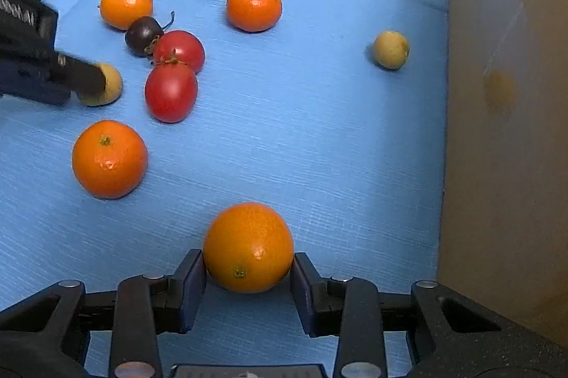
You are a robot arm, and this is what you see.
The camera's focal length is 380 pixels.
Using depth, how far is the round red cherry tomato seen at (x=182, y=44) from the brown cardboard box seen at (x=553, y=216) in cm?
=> 20.8 cm
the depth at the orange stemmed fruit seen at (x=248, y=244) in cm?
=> 12.5 cm
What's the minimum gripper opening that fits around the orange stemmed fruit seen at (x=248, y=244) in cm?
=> 3.1 cm
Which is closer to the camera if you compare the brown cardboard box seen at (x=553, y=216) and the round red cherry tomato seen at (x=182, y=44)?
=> the brown cardboard box
